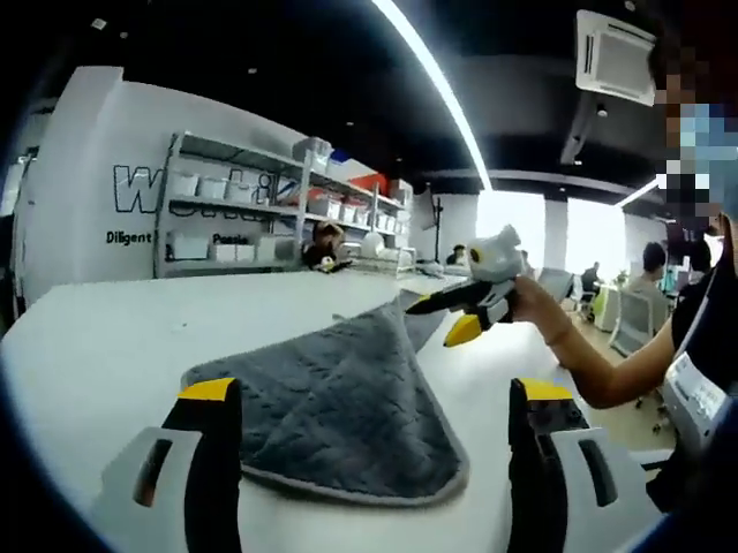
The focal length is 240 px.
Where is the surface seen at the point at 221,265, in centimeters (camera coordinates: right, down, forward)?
(-144.5, -9.2, 201.1)

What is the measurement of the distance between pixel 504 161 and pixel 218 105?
17.092 ft

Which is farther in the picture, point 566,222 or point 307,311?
point 566,222

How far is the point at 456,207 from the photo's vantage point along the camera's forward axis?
625.3 centimetres

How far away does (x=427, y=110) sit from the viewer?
284.3 centimetres

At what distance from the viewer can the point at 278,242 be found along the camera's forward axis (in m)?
2.786

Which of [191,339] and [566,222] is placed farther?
[566,222]

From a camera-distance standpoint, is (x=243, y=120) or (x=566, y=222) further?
(x=566, y=222)

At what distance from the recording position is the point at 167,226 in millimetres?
1768

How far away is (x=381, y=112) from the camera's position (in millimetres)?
3007

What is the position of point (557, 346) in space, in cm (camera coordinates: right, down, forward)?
(29.5, 11.4, 29.7)

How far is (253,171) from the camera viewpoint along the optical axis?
2.590 meters

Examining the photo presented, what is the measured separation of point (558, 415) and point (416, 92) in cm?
341.4

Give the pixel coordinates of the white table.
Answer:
[104,334]

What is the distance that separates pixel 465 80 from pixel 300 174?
2452mm

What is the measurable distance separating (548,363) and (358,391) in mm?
320

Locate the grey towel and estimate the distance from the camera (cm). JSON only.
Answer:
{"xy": [340, 403], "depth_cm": 21.1}

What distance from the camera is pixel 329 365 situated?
0.946 feet

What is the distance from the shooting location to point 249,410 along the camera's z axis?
0.174 metres
